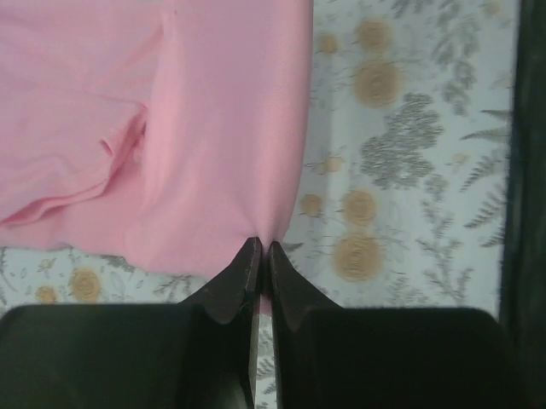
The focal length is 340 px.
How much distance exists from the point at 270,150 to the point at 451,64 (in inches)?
7.83

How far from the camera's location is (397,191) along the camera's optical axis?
275 mm

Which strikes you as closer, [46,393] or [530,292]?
[46,393]

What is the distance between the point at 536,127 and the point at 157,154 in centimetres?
30.5

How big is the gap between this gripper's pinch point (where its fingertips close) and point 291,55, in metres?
0.118

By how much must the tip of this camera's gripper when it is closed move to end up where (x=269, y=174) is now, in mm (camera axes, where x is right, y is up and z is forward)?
(3, 36, 33)

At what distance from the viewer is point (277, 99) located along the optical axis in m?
0.190

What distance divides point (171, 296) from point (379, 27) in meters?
0.292

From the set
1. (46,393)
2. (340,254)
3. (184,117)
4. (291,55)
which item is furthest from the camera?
(340,254)

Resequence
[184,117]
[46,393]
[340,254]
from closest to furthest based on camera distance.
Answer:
[46,393] → [184,117] → [340,254]

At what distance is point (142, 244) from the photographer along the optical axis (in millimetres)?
256

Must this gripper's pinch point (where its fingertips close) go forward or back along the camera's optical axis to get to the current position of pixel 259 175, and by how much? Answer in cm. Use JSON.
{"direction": "forward", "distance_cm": 3.5}

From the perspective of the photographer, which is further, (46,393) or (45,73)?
(45,73)

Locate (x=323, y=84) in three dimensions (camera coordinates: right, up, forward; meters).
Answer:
(0.049, 0.105, 0.285)

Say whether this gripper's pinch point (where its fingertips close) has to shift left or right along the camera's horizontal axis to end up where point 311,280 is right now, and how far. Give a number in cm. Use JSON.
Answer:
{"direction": "right", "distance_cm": 3.9}

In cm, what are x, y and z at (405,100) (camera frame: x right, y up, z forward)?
(11.6, 8.9, 27.8)

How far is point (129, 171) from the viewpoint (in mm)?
279

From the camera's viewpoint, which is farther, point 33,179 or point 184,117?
point 33,179

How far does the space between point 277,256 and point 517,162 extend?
25.3 centimetres

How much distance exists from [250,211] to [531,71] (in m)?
0.265

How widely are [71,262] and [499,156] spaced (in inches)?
14.88

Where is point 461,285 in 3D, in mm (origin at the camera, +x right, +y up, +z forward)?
(158, -63, 267)

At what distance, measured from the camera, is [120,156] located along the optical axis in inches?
10.86

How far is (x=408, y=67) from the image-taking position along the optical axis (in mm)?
279

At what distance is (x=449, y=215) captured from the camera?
270mm

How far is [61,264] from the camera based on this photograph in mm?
300

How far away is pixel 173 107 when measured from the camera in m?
0.259
